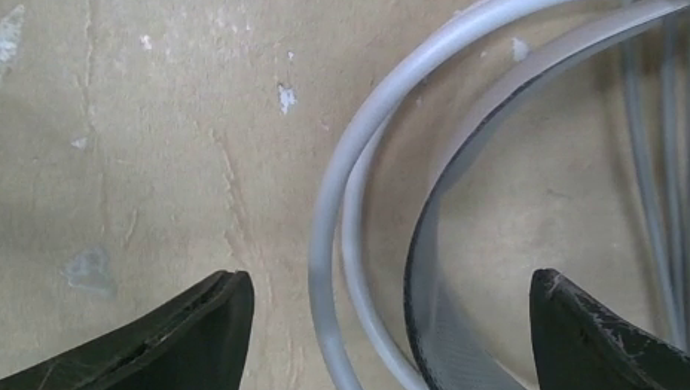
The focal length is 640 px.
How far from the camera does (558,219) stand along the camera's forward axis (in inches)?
7.85

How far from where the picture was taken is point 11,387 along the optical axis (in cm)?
8.5

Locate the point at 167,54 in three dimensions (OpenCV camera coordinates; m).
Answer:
(-0.051, -0.041, 0.194)

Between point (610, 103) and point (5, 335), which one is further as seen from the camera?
point (5, 335)

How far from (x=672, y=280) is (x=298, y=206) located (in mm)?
127

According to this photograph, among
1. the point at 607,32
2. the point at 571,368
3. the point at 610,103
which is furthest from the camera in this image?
the point at 610,103

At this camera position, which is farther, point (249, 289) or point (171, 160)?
point (171, 160)

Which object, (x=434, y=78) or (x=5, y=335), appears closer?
(x=434, y=78)

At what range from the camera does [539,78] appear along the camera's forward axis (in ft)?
0.504

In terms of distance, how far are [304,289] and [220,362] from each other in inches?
3.35

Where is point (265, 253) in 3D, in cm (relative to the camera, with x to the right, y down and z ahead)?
(-2.5, 1.9, 21.0)

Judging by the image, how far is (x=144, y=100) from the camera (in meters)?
0.198

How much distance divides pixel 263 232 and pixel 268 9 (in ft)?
0.225

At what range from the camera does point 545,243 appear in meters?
0.202

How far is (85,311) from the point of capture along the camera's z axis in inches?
8.64

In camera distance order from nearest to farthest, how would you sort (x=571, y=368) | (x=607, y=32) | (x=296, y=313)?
(x=571, y=368) → (x=607, y=32) → (x=296, y=313)

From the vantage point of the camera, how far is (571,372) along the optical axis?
4.08 inches

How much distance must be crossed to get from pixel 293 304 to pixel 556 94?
4.24 inches

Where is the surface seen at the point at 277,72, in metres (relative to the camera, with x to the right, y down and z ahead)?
(-0.019, -0.037, 0.193)

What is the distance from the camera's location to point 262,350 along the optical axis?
22.0cm

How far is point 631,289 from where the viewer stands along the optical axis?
204 millimetres

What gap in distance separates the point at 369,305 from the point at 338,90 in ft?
0.232
